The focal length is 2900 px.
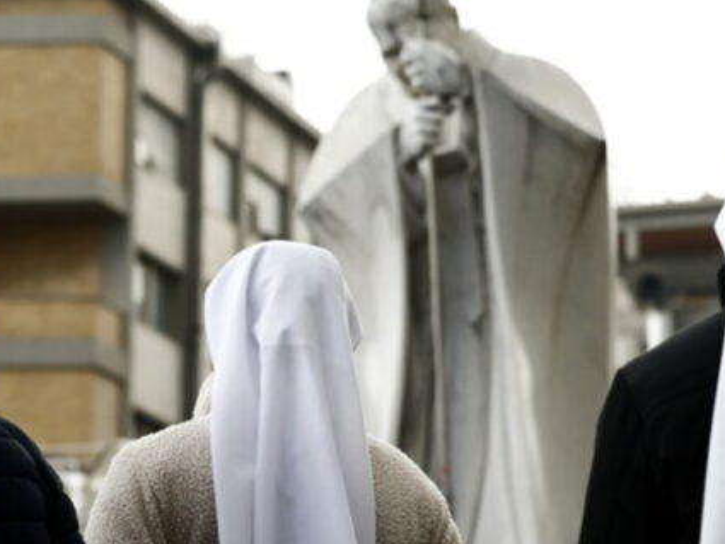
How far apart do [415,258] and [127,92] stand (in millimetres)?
36298

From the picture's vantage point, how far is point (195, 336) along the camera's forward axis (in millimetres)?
50633

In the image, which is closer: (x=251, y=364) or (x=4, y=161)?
(x=251, y=364)

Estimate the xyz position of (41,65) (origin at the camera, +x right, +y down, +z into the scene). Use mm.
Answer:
(-5266, -3397, 47424)

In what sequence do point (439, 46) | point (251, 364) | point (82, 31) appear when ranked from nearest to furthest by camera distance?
point (251, 364) < point (439, 46) < point (82, 31)

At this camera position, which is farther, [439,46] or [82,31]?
[82,31]

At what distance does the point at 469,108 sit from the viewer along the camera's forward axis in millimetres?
11884

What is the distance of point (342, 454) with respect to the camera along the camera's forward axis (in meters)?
5.10

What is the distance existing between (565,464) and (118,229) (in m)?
36.2

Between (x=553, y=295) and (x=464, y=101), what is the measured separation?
35.9 inches

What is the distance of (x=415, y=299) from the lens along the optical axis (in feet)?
40.4

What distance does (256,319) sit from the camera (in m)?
5.19

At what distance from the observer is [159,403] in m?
49.7

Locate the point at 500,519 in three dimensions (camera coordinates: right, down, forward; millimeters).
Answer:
(563, 1011, 11899)

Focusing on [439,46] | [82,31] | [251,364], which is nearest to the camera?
[251,364]

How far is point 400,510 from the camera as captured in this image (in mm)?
5202

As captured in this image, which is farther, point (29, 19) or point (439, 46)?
point (29, 19)

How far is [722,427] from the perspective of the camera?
12.5 feet

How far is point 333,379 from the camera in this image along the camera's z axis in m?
5.18

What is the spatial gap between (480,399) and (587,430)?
0.46 meters

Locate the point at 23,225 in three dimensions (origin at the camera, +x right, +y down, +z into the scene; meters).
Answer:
(-5.66, -0.77, 48.10)

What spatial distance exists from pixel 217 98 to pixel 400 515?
152ft

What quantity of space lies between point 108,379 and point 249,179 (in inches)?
275
